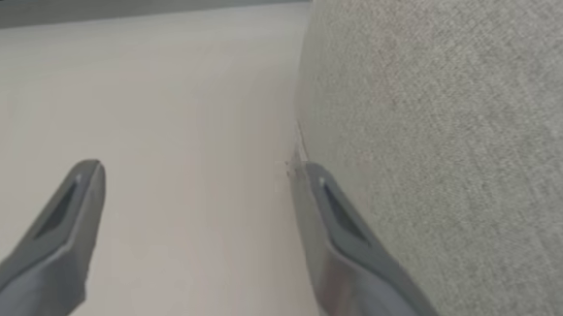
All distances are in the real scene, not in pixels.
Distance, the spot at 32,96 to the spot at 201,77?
About 20.2 cm.
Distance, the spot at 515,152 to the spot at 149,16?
About 53.8 cm.
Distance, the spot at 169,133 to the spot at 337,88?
About 27.6 cm.
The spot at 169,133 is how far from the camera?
About 50.2 cm.
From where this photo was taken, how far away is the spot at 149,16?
About 60.3 cm.
